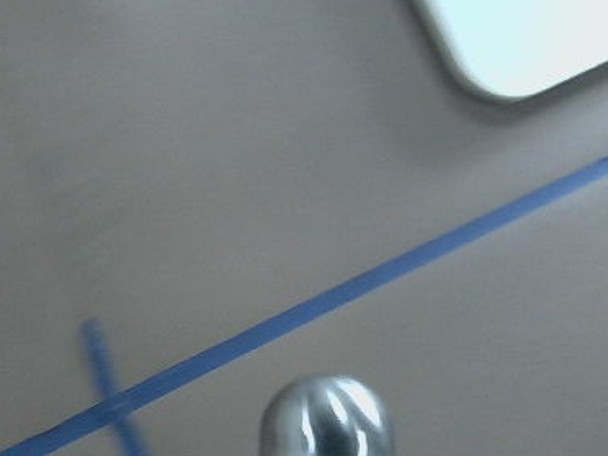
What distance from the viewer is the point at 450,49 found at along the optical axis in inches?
17.15

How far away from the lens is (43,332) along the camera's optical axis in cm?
32.3

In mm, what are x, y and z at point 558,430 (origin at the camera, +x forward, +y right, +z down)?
(389, 130, 104)

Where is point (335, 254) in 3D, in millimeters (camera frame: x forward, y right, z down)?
(379, 16, 13)

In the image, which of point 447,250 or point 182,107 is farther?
point 447,250

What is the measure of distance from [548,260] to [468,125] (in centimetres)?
8.6

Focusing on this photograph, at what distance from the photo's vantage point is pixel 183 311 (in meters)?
0.345

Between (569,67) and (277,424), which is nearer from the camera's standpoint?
(277,424)

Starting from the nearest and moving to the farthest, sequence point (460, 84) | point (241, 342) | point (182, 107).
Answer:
point (241, 342), point (182, 107), point (460, 84)

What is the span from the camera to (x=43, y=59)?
358 mm

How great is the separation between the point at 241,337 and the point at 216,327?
1.2 centimetres

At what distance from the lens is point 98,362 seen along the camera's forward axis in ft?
1.070

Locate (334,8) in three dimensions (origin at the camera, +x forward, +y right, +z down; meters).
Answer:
(0.420, 0.016, -0.118)

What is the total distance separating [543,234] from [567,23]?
13.7 centimetres

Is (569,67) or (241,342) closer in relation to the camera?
(241,342)

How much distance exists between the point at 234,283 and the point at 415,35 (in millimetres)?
180

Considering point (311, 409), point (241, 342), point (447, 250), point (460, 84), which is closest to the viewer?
point (311, 409)

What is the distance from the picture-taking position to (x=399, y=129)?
1.352 ft

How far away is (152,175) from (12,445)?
0.136 m

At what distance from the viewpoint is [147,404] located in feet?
1.075

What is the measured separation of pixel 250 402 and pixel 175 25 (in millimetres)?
191

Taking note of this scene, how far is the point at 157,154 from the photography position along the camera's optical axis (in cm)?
36.3

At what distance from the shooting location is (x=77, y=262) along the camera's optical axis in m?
0.336
